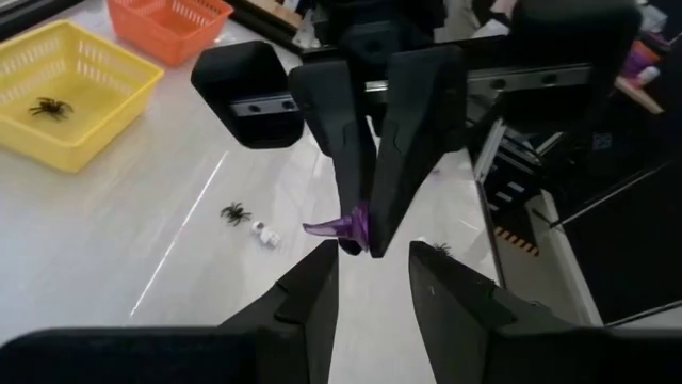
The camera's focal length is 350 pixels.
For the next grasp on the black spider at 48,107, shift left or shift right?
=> left
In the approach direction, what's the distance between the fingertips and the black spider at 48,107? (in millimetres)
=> ~266 mm
